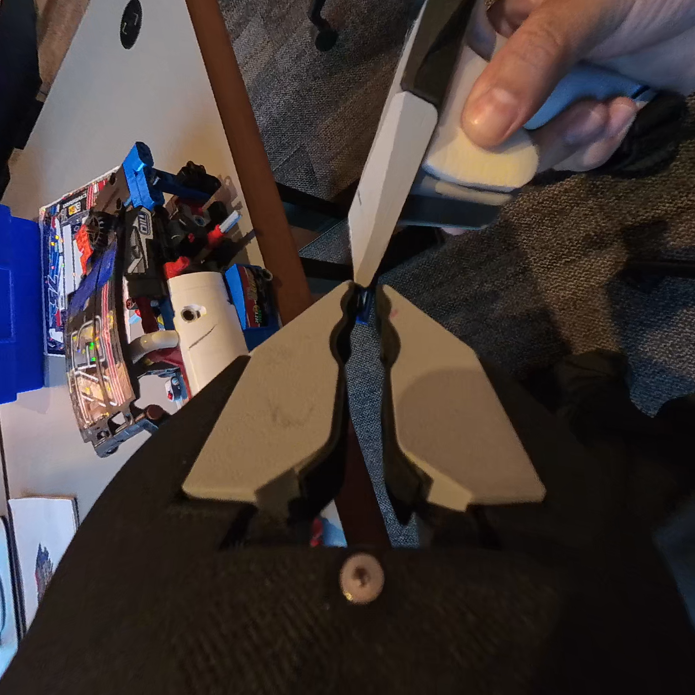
**Question:** Answer this for the image: point [331, 204] closer to the camera than the part-built lego car at [117, 310]? Write 1 for yes and 0 for no.
**Answer:** 0

**Question:** Please compute the straight-line distance between point [486, 132] and the pale table at [117, 97]. [inches]
**Answer:** 12.7 inches.

**Question:** Distance of the grey carpet at [545, 286] from the lens in inches?
**Answer:** 28.1 inches.

**Question:** Give the depth of the booklet at [41, 538] relative to the camera. [inches]
**Answer:** 18.0 inches.

**Question:** how far away is point [562, 378] from the booklet at [41, 538]
[inches]
**Answer:** 27.8 inches.

**Question:** The pale table at [117, 97] vs point [562, 378], which is nearer the lens?
**Answer:** The pale table at [117, 97].

